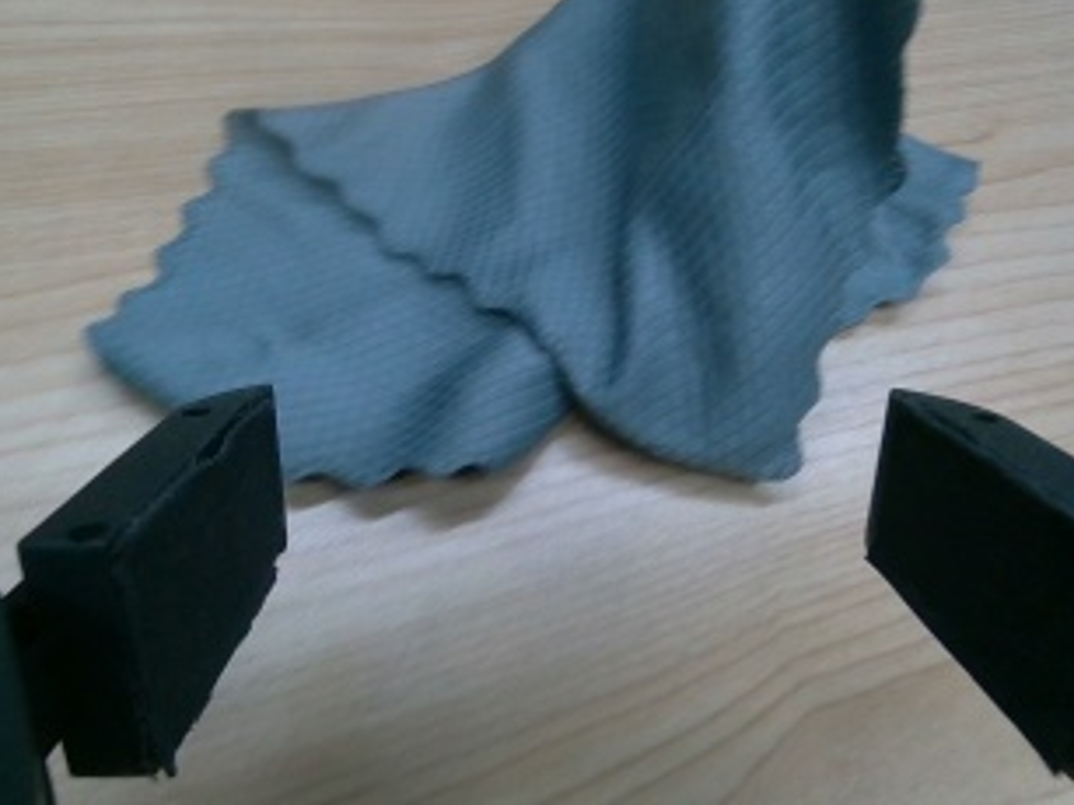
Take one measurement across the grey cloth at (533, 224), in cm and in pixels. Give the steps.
True span ≈ 18.2 cm
Opposite edges: (188, 230), (961, 217)
Span in the image = √((961 − 188)² + (230 − 217)²) = 773 px
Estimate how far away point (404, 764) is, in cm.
11.4
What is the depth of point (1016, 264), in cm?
18.3
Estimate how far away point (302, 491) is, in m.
0.135
